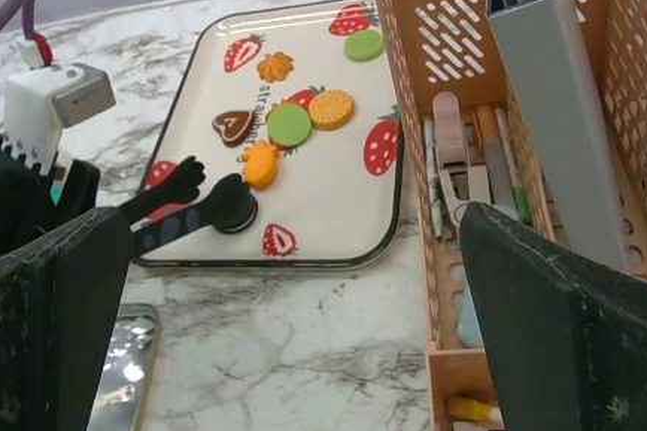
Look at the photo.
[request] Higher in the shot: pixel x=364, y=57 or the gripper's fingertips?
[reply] Pixel x=364, y=57.
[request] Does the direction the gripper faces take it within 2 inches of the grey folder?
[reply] No.
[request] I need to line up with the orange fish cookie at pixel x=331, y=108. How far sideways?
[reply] 1.1 inches to the right.
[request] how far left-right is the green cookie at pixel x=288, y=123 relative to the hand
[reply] 0.6 inches to the left.
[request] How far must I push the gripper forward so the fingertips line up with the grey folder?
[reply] 2.4 inches.
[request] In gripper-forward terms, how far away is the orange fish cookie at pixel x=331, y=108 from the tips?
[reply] 12.9 inches.
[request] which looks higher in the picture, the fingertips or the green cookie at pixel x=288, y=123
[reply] The green cookie at pixel x=288, y=123.
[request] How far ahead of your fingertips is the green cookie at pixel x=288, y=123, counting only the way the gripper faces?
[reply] 12.5 inches.
